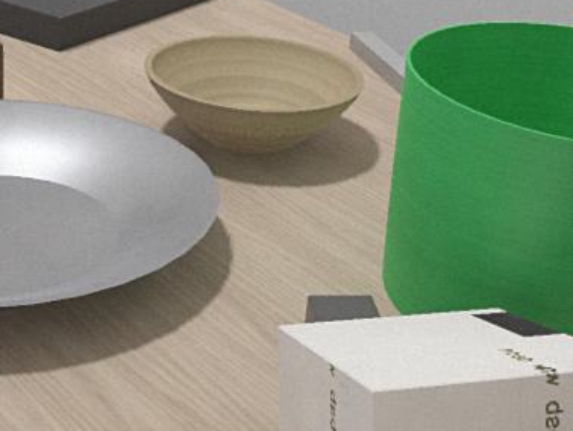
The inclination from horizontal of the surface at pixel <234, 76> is 47°.
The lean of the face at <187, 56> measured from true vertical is 33°.
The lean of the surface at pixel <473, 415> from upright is 21°.
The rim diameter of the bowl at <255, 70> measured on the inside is 10.0 cm.
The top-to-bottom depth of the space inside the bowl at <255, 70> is 2.8 cm.
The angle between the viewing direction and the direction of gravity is 63°.
